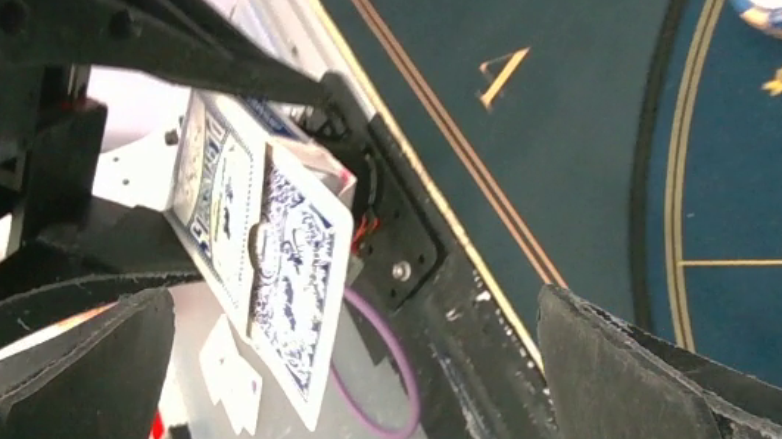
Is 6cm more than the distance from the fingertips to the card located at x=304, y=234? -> Yes.
